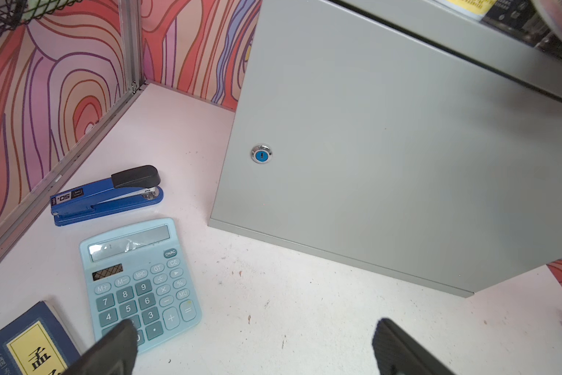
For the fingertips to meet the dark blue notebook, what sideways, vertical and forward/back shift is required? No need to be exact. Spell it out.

Left: twenty-five centimetres; down: seventeen centimetres; forward: nine centimetres

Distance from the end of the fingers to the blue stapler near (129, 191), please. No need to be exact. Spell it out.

Thirty-five centimetres

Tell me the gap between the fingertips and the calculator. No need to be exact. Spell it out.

Twenty-eight centimetres

